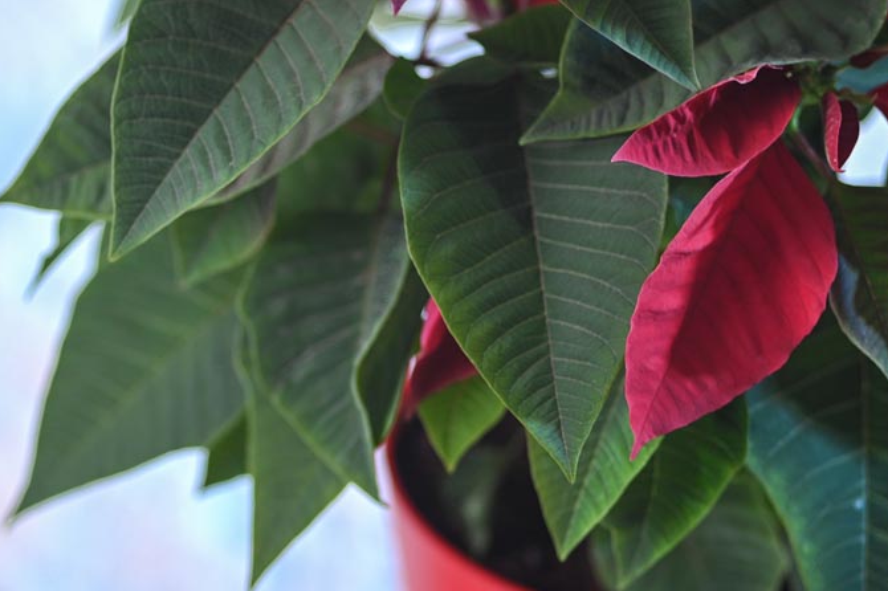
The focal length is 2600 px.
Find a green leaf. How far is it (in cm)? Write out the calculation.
Pixel: (528, 249)
Edge pixels: (464, 62), (575, 468)
Size in the image = sqrt((575 - 464)**2 + (468 - 62)**2) = 421 px
Actual size ~ 9.8 cm
Distance from the camera = focal length * actual size / size in the image = 2600 * 9.8 / 421 = 60.5 cm
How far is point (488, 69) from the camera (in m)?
0.64
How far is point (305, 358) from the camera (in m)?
0.66
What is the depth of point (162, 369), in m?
0.74
